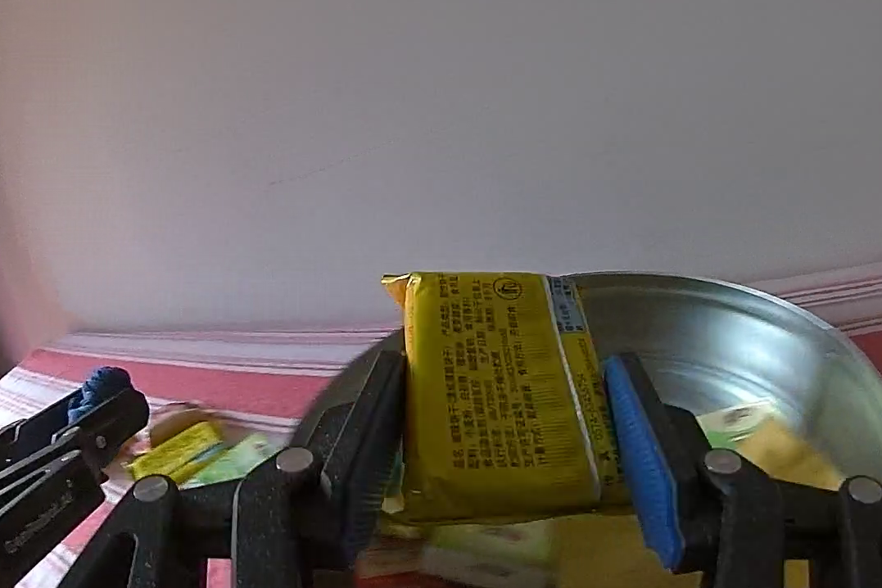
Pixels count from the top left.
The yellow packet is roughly 4 cm across.
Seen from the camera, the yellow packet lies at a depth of 10 cm.
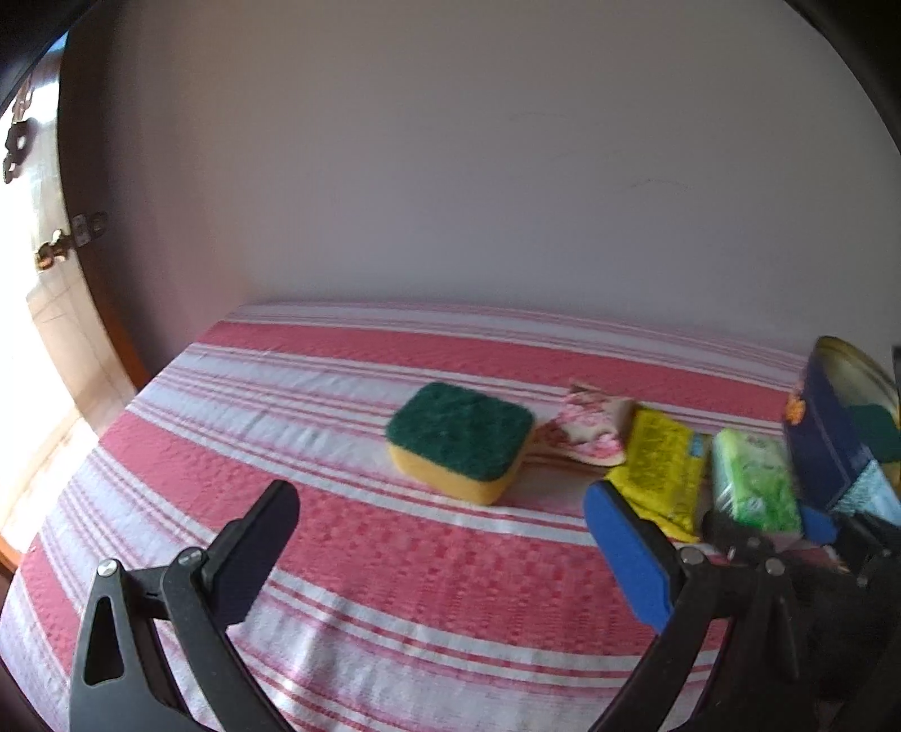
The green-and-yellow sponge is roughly 8 cm across.
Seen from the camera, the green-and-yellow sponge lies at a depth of 18 cm.
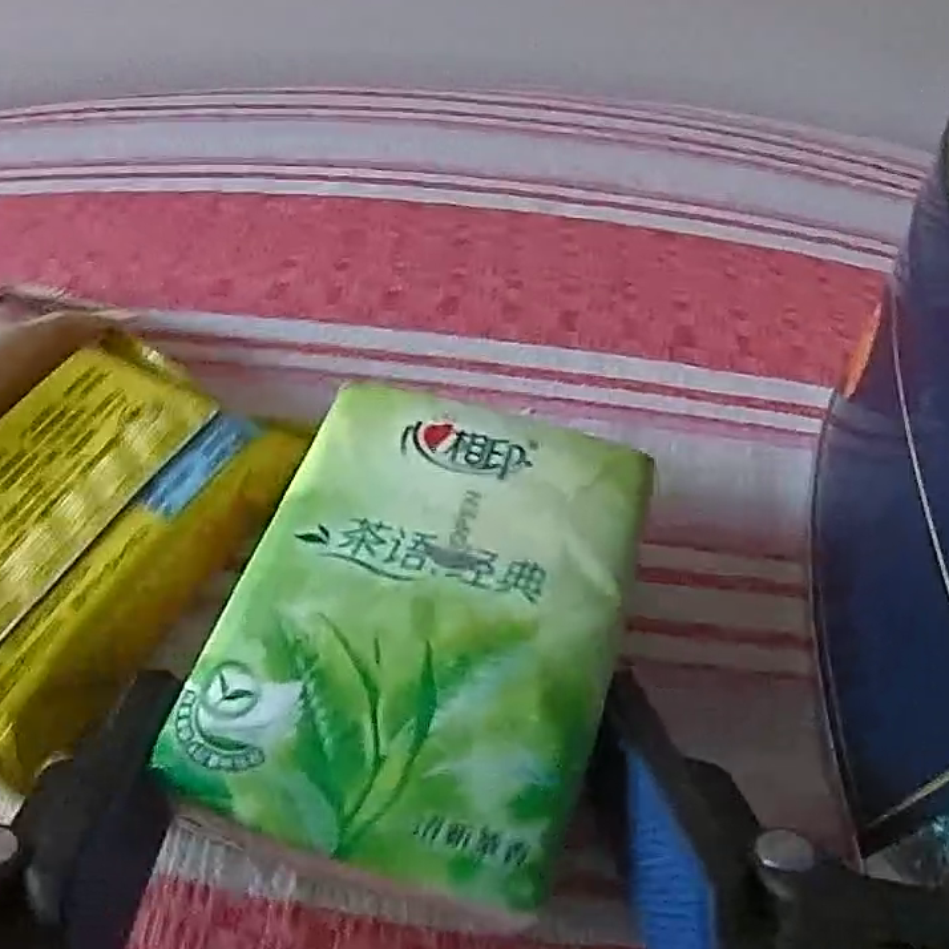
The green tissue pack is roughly 5 cm across.
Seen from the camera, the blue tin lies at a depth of 10 cm.
